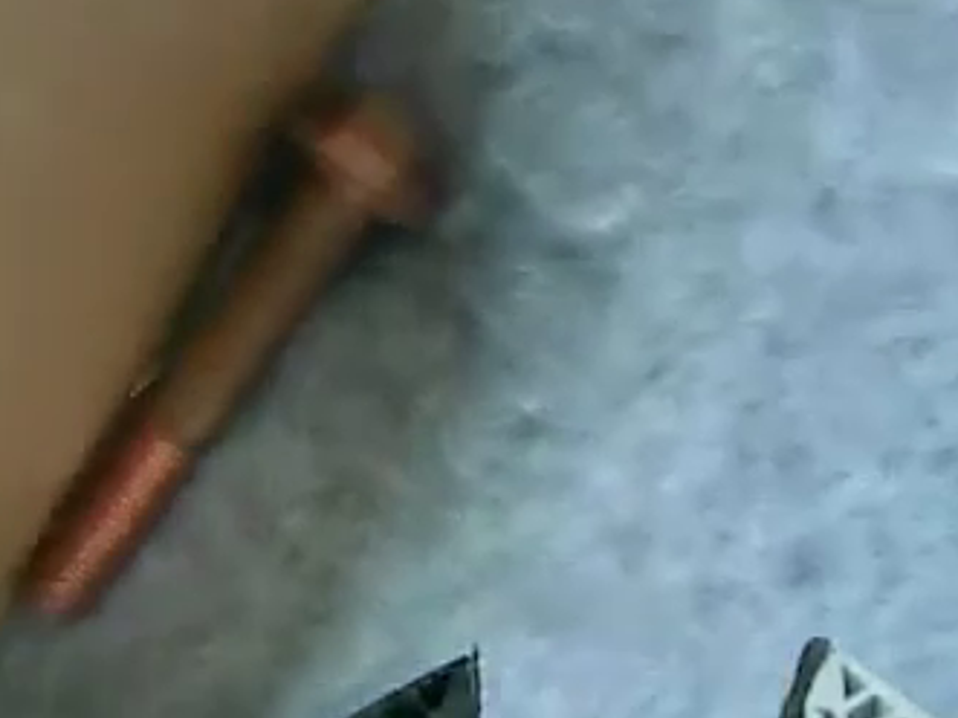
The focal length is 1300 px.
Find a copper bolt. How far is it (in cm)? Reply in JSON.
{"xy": [363, 149], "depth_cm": 13.5}
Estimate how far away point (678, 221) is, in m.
0.141
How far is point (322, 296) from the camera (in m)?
0.149
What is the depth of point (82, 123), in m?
0.118
